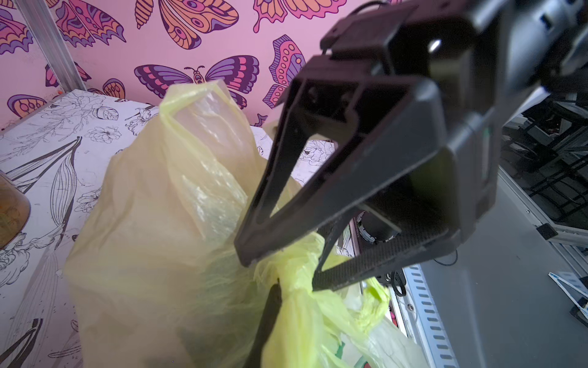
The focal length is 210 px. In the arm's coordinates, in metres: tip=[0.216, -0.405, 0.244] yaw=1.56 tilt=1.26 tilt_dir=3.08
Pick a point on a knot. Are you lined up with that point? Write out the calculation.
Knot: pixel (287, 282)
Spot straight below the gripper: (252, 363)
Gap right in the picture ≈ 0.000 m
Gap up in the picture ≈ 0.003 m
Picture right, in the arm's axes = (cos(yaw), sin(yaw)) = (cos(1.56), sin(1.56)) = (0.011, 1.000)
Picture up, in the arm's axes = (-sin(yaw), cos(yaw)) = (-1.000, 0.011)
Move = gap right · picture right + gap up · picture up = 0.000 · (0.011, 1.000) + 0.003 · (-1.000, 0.011) = (-0.003, 0.000) m
Goal = tip + move = (0.216, -0.405) + (-0.003, 0.000) = (0.213, -0.405) m
Length of the move = √((-0.003)² + 0.000²) = 0.003 m
Lined up (within 0.02 m)? 0.003 < 0.02, so yes
